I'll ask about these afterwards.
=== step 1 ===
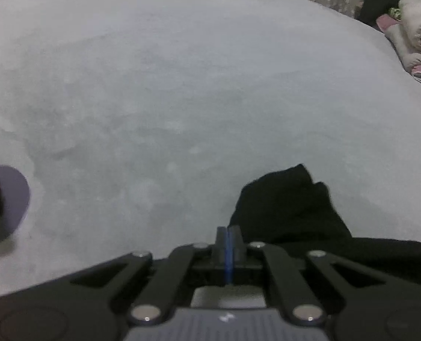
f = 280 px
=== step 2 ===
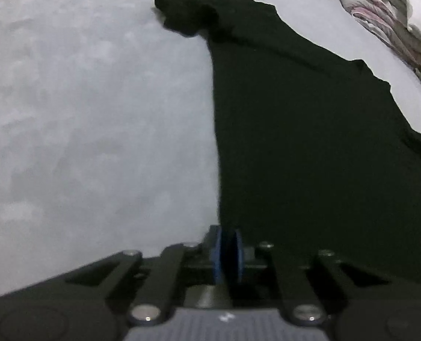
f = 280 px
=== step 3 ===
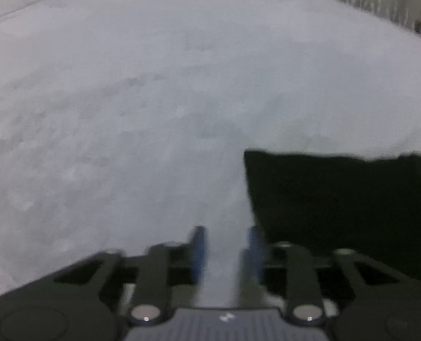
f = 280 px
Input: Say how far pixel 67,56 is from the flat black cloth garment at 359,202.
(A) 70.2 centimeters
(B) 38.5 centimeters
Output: (B)
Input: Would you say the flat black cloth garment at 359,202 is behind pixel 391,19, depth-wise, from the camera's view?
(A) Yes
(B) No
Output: (B)
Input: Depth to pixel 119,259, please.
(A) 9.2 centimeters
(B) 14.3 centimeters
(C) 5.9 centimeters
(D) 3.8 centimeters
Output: (A)
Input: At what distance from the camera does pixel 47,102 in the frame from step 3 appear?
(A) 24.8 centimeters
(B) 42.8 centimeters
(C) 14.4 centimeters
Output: (A)
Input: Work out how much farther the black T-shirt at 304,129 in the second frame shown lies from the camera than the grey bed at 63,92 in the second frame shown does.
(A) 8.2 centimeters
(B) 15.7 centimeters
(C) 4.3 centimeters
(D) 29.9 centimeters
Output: (A)
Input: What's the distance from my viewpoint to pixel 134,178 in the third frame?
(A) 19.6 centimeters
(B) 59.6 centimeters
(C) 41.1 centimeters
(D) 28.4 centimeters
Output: (A)
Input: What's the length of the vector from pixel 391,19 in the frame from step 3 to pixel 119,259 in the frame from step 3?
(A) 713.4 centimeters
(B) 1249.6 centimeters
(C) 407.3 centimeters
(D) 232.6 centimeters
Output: (D)
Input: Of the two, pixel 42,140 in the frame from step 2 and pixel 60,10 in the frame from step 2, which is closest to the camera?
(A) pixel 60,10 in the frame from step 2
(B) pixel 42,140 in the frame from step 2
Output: (B)
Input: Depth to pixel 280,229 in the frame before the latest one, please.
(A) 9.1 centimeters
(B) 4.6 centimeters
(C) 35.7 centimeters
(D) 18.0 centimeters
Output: (D)
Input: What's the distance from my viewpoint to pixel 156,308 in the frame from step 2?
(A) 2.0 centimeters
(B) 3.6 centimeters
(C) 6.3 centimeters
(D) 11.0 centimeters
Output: (C)
